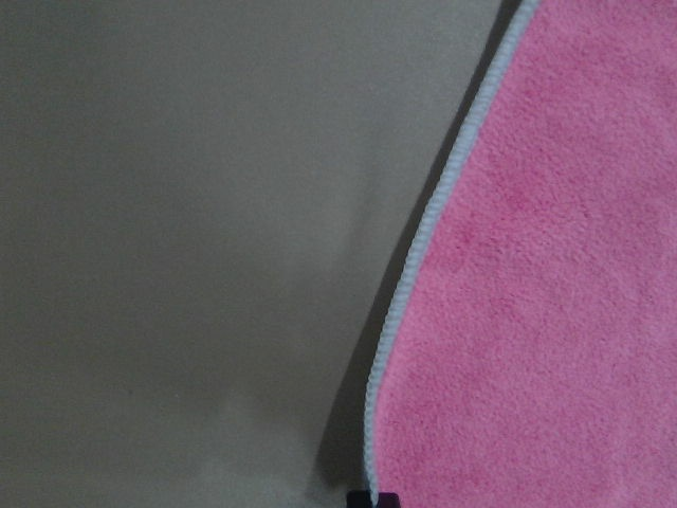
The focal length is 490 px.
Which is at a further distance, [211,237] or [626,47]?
[626,47]

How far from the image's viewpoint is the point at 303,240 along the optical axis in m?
0.160

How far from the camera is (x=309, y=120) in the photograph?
15.9cm

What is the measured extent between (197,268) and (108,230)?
0.091 ft

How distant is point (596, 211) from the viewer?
187 mm

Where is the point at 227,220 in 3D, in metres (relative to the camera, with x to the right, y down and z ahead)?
(-0.035, -0.011, 0.154)

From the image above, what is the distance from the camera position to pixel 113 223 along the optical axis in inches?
5.72

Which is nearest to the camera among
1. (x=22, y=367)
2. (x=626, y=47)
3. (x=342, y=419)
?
(x=22, y=367)

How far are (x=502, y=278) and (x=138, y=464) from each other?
0.448ft

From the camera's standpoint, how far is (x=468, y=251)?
17.5 cm

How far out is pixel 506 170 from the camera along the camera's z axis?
17.7cm

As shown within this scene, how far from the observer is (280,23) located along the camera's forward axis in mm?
155

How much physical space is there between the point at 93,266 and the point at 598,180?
0.180 meters

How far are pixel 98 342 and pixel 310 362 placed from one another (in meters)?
0.065

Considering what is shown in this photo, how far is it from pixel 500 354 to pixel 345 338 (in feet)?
0.195

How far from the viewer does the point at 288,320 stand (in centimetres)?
16.0

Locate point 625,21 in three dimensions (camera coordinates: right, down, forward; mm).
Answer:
(111, -90, 188)

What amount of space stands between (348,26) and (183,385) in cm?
12.7

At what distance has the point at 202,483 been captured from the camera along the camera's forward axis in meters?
0.156

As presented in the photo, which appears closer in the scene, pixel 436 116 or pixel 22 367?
pixel 22 367

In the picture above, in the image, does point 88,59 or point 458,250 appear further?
point 458,250

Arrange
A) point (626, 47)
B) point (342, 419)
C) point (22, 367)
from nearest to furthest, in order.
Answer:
1. point (22, 367)
2. point (342, 419)
3. point (626, 47)

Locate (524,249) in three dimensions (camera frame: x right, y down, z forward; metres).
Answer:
(0.068, -0.003, 0.180)
